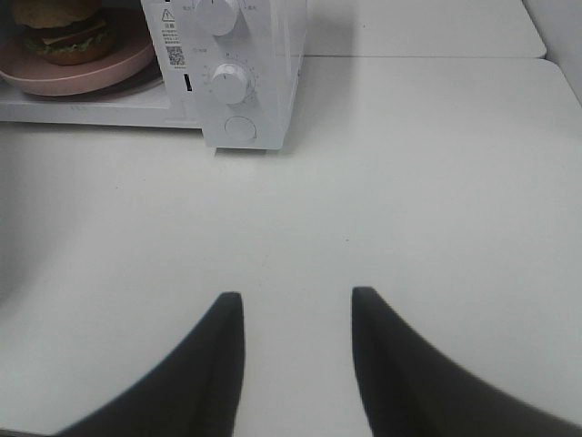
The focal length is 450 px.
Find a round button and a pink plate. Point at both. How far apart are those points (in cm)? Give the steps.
Round button: at (241, 129), depth ≈ 50.9 cm
Pink plate: at (25, 70), depth ≈ 57.4 cm
Difference across the image ≈ 28.9 cm
Depth difference = 57.4 - 50.9 = 6.5 cm
Distance = sqrt(difference across the image^2 + depth difference^2) = sqrt(28.9^2 + 6.5^2) = 29.6 cm
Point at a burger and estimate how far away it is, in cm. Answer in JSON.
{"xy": [69, 32], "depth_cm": 57.4}
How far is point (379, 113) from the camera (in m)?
0.588
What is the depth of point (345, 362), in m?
0.365
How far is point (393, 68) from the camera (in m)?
0.659
